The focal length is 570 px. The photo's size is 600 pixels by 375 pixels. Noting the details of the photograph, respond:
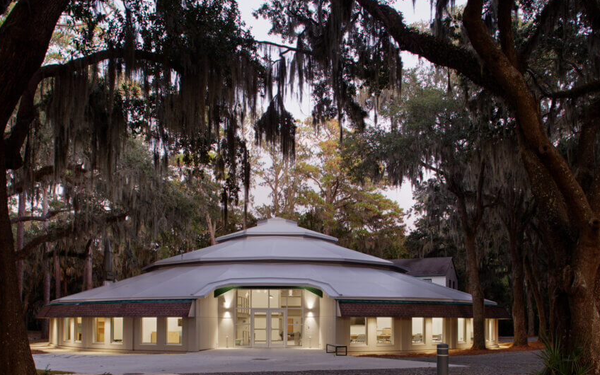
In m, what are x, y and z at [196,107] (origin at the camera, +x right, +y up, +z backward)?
(-2.07, 1.59, -11.36)

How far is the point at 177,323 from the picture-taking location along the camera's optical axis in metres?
21.9

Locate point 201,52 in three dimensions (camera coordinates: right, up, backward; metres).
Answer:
(-1.87, 2.55, -10.76)

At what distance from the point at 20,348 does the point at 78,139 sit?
5852 mm

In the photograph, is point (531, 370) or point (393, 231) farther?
point (393, 231)

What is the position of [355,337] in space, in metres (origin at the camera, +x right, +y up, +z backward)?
(2.17, -5.86, -22.54)

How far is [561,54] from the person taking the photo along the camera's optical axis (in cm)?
1510

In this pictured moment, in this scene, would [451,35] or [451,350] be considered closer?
[451,35]

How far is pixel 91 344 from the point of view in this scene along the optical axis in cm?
2356

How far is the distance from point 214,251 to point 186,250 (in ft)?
51.4

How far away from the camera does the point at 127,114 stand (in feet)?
41.2

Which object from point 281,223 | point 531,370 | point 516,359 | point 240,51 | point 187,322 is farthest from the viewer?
point 281,223

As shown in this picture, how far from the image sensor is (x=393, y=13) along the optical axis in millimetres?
11298

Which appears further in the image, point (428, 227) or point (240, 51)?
point (428, 227)

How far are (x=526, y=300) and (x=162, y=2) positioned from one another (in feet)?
134

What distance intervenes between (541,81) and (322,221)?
2559 cm

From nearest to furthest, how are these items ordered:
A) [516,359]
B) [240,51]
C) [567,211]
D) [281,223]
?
1. [567,211]
2. [240,51]
3. [516,359]
4. [281,223]

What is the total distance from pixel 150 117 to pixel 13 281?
5.07m

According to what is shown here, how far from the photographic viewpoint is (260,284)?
2161cm

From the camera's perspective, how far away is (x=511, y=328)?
44.9 m

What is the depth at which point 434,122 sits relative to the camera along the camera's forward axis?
67.0 feet

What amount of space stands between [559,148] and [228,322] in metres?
14.1

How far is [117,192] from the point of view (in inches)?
892
